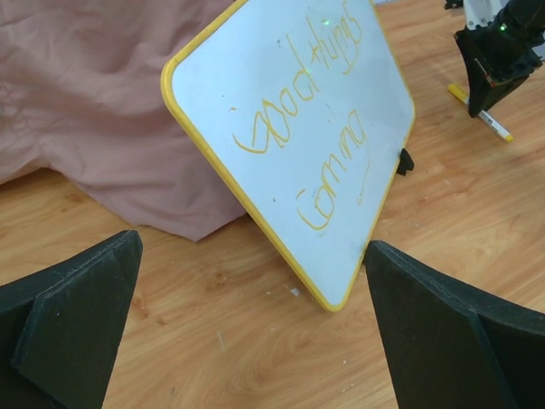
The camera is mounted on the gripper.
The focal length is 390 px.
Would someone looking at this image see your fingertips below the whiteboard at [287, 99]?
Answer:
yes
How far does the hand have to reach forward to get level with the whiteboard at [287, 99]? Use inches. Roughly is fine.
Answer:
approx. 8 in
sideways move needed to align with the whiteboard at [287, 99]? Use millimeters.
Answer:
right: 27 mm
